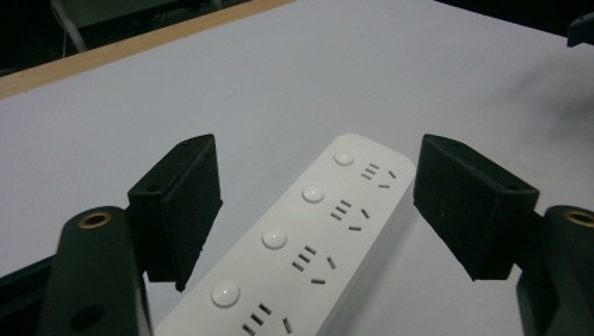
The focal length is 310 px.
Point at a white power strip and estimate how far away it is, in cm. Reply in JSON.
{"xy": [273, 290], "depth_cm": 16.6}
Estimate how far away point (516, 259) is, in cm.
7.7
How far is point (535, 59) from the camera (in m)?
0.40
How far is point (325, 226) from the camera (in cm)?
19.3
